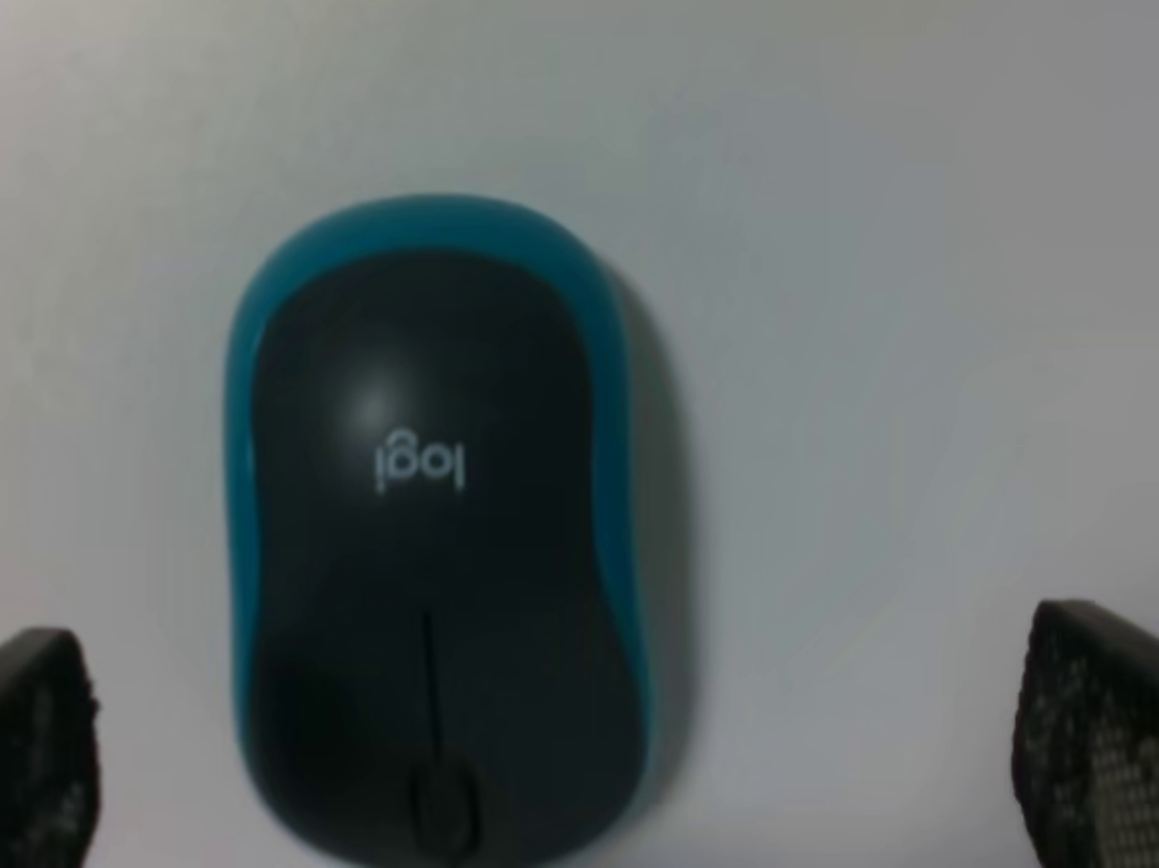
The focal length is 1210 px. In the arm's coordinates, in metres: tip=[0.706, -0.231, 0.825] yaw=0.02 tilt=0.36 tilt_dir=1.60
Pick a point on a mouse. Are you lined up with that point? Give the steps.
Mouse: pixel (437, 527)
Going straight down, the gripper lands at: (537, 631)
Gap right in the picture ~ -0.012 m
Gap up in the picture ~ 0.012 m
Picture right, in the arm's axes = (cos(yaw), sin(yaw)) = (cos(0.02), sin(0.02)) = (1.000, 0.020)
Picture up, in the arm's axes = (-sin(yaw), cos(yaw)) = (-0.020, 1.000)
Move = gap right * picture right + gap up * picture up = -0.012 * (1.000, 0.020) + 0.012 * (-0.020, 1.000) = (-0.012, 0.012) m
Target = tip + move = (0.706, -0.231) + (-0.012, 0.012) = (0.694, -0.219) m
Length of the move = sqrt((-0.012)**2 + 0.012**2) = 0.017 m
Lined up (within 0.02 m)? 0.017 < 0.02, so yes
